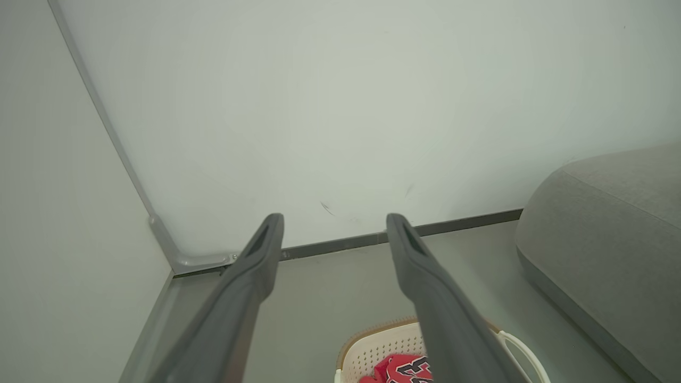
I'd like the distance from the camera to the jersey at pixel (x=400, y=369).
48.0cm
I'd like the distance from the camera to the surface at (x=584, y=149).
85.8cm
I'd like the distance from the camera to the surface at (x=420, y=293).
7.2cm
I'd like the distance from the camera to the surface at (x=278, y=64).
62.9cm
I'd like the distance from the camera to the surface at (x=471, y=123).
75.9cm
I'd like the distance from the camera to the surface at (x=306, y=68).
64.1cm
